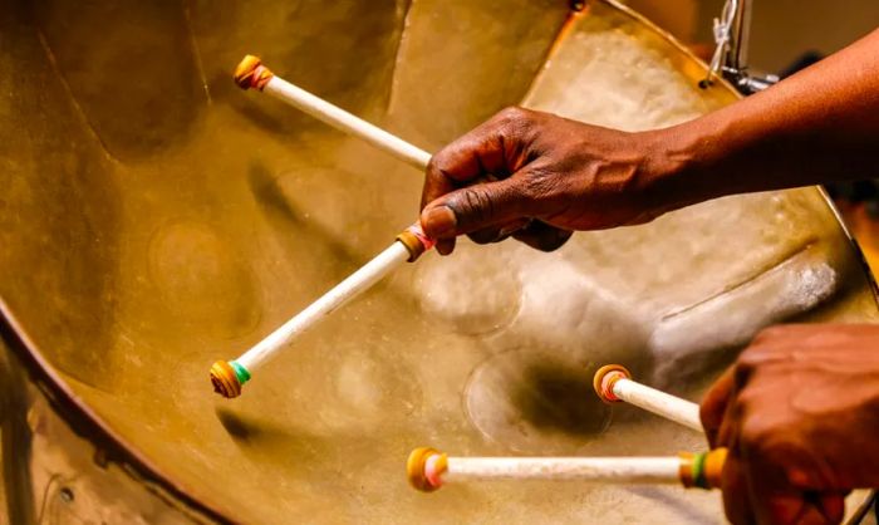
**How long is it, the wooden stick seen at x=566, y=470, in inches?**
5.3

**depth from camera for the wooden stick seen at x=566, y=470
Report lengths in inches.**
27.5

